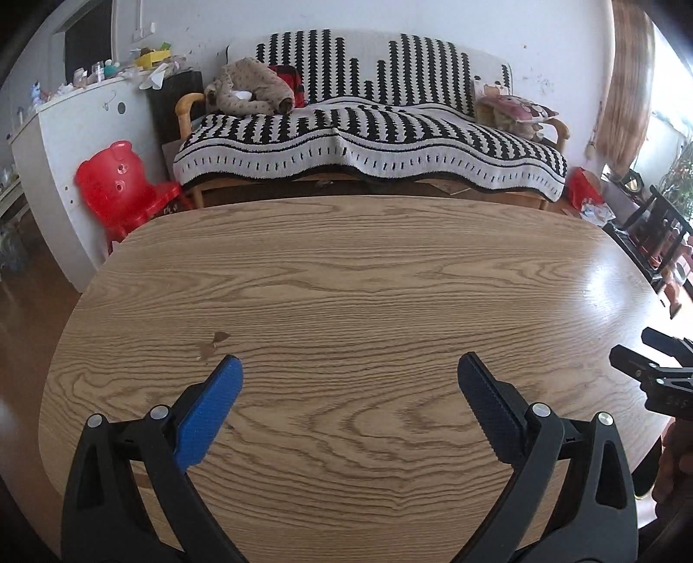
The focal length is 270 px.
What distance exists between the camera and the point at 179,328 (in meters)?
0.255

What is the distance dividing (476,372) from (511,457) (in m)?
0.039

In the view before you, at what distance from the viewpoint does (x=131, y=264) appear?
1.080 feet

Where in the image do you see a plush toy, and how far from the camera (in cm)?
[249, 89], 90.5 cm

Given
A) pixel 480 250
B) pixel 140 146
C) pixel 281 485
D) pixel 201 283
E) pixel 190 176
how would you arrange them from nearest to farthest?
pixel 281 485 < pixel 201 283 < pixel 480 250 < pixel 190 176 < pixel 140 146

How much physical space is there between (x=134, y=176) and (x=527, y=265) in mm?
1326

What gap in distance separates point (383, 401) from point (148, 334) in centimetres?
27.0

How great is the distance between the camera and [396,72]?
3.410 ft

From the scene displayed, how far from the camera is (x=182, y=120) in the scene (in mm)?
745

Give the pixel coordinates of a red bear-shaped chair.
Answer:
(119, 182)

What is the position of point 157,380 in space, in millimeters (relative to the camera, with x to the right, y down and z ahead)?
(-195, 102, 208)

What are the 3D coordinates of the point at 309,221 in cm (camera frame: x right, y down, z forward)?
(-5.8, -9.1, 39.8)

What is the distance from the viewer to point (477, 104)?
1.077 meters

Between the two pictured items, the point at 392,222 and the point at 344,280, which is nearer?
the point at 344,280

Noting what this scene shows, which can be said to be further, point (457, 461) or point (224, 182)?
point (224, 182)

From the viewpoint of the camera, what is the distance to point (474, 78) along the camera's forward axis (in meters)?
1.029

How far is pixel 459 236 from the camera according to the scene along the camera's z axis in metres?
0.384

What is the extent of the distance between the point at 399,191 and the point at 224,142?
2.191 feet

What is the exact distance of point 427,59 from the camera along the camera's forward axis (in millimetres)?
996

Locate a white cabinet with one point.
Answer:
(65, 143)

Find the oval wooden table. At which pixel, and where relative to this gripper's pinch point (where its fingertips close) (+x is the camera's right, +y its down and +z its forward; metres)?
(367, 281), offset (0.024, -0.035, 0.183)
